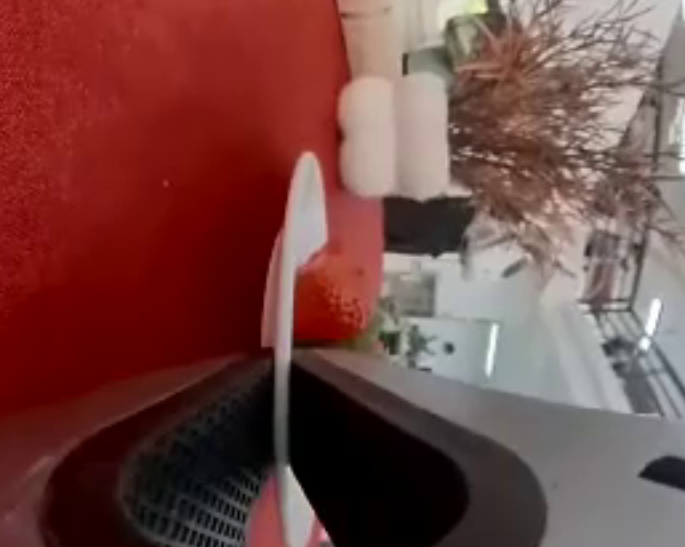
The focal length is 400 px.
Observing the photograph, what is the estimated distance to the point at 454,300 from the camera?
4738 mm

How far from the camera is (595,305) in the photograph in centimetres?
461.5

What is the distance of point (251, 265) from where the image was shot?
0.15 m

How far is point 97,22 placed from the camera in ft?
0.19

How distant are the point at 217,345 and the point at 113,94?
0.09 metres

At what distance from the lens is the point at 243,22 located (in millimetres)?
119

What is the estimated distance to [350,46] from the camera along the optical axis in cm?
29.2

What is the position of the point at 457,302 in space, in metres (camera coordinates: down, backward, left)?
(0.357, -4.744, -1.301)

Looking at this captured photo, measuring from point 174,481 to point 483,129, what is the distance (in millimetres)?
263

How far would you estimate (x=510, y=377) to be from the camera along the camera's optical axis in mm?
4708

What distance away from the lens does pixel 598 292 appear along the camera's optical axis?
4528 millimetres

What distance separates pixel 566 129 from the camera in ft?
0.79

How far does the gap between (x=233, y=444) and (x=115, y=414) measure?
0.099 feet

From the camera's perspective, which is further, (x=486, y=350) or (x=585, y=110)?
(x=486, y=350)

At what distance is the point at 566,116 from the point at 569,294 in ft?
16.72

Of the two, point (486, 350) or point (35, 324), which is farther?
point (486, 350)

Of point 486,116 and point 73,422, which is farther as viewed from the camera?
point 486,116

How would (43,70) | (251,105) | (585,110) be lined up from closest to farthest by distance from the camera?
(43,70) → (251,105) → (585,110)

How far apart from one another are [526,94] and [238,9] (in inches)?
8.19

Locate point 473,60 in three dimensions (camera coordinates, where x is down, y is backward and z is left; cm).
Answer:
(-14.0, -24.9, -9.5)

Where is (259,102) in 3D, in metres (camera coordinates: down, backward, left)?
(-0.064, -0.140, 0.030)

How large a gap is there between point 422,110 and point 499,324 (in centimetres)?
481.5

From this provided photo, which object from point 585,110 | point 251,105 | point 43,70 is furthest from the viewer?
point 585,110
